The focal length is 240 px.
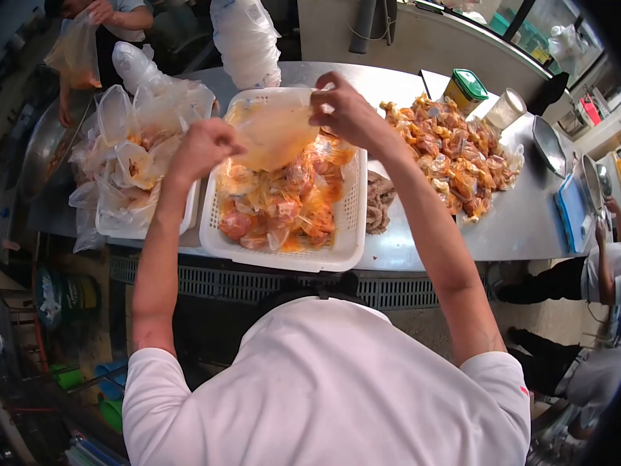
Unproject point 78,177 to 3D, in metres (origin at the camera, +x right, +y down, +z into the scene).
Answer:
(-0.861, -0.212, 0.553)

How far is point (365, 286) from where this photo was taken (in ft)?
4.830

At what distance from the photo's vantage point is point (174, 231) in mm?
302

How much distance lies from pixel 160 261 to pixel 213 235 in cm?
21.6

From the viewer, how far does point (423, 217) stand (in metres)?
0.288

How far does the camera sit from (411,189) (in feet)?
0.924

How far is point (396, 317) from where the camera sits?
1.473 meters

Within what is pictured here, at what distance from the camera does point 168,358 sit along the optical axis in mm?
226

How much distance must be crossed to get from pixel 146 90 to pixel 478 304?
85.0cm

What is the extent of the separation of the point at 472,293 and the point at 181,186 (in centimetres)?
41.2

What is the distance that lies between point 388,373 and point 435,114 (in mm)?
705

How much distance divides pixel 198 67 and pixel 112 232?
178.2 cm

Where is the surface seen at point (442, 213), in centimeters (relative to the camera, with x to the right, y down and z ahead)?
(17.6, -2.6, 28.0)

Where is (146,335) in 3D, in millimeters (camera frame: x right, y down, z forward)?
(-215, 139, 241)

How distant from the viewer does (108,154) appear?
1.522ft

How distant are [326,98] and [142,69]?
694 millimetres

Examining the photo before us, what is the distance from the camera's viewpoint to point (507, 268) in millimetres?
1384

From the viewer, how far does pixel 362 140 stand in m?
0.278
